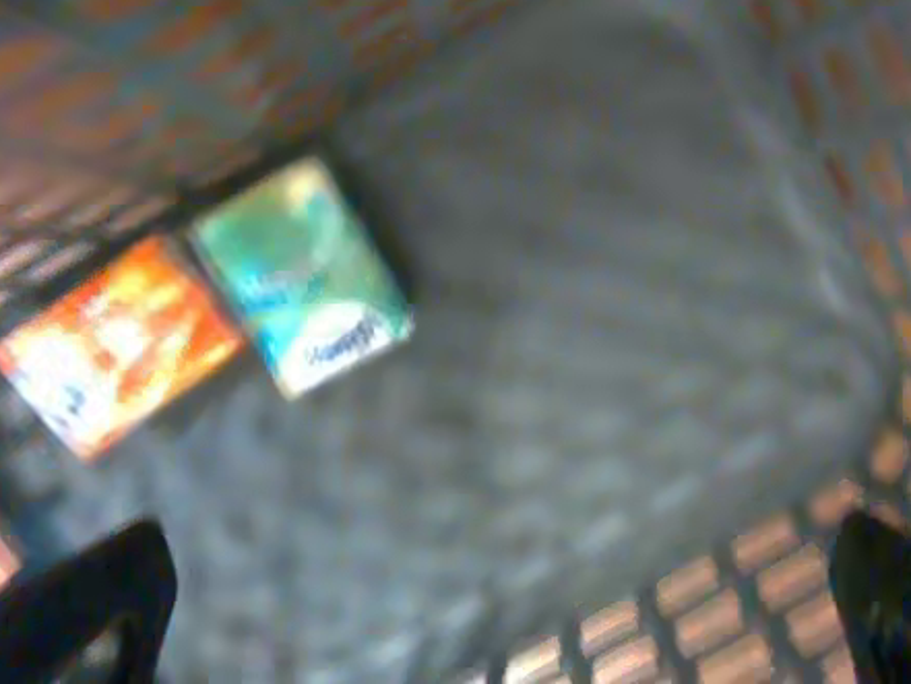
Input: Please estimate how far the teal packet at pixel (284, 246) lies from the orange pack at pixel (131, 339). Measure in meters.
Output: Roughly 0.067 m in a straight line.
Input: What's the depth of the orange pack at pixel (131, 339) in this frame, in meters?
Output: It's roughly 0.247 m from the lens.
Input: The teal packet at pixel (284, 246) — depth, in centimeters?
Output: 24.3 cm, roughly.
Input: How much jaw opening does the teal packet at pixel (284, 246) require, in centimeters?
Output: roughly 5.5 cm
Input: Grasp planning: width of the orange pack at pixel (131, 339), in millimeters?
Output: The orange pack at pixel (131, 339): about 51 mm.
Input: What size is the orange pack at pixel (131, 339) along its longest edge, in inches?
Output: 3.0 in, roughly.
